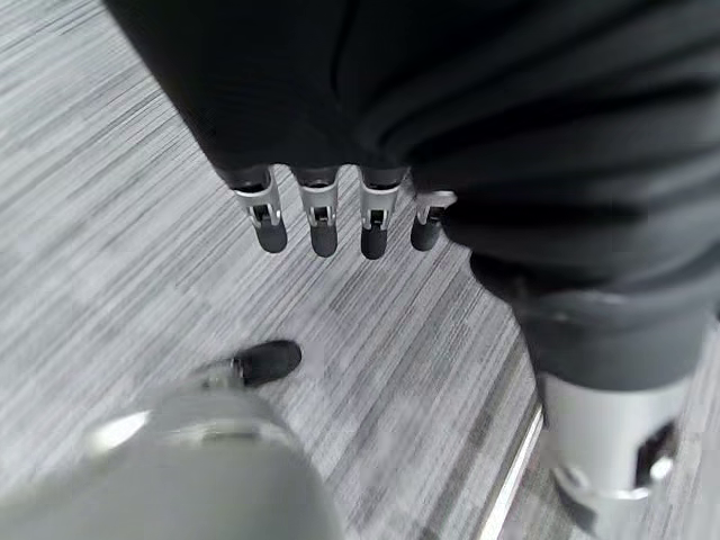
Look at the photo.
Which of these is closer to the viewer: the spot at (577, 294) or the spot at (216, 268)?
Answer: The spot at (577, 294)
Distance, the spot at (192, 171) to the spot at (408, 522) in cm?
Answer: 71.3 cm
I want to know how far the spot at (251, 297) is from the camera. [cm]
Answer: 59.7 cm
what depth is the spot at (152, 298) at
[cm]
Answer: 56.9 cm
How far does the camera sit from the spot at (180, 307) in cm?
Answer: 56.3 cm
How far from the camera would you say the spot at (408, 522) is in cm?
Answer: 59.4 cm
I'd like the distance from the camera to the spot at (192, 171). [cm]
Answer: 62.3 cm
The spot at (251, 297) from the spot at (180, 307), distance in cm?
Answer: 10.8 cm
